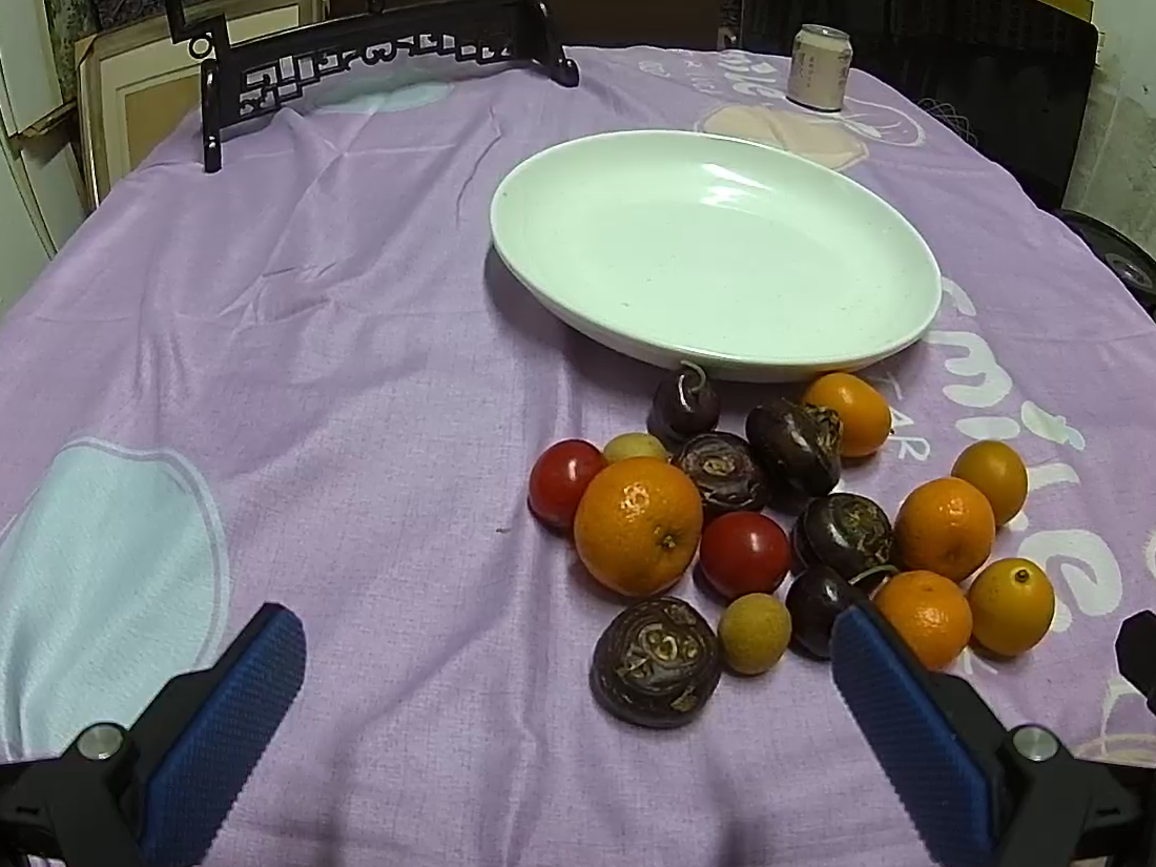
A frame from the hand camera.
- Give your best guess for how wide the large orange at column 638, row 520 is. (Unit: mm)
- 40 mm.
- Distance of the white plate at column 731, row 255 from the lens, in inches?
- 14.2 in.
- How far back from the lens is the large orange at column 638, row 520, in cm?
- 19.5 cm.
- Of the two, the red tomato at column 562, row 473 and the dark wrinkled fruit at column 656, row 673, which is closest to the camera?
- The dark wrinkled fruit.
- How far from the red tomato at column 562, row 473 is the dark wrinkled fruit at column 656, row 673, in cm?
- 7.8 cm.
